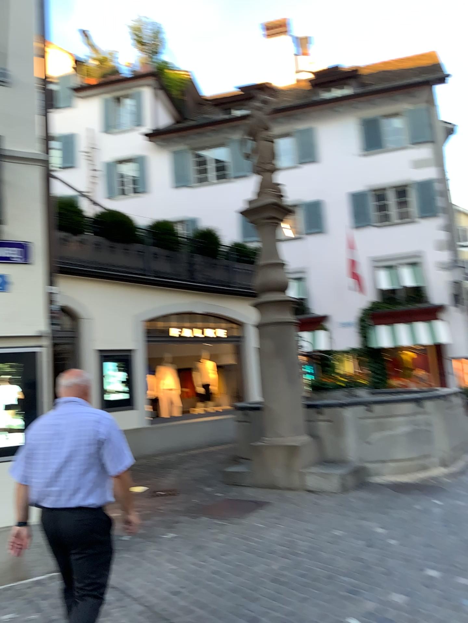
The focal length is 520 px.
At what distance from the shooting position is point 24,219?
15.5ft

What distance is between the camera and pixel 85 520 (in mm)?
2691

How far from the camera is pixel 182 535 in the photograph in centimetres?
472

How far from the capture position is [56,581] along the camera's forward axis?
4.02 m

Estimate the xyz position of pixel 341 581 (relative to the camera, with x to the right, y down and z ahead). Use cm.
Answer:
(77, 197, 367)

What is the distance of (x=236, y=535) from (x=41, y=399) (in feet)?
7.03

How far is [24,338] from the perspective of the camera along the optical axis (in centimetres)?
456

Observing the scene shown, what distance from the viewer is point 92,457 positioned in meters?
2.78

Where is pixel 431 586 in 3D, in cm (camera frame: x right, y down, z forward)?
(136, 193, 354)

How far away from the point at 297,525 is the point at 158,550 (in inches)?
50.9

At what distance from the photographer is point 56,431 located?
9.00ft

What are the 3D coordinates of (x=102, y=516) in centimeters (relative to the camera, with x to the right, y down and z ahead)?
(-70, 114, 279)

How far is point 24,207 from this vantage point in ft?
15.5

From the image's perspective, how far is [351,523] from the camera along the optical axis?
477 cm
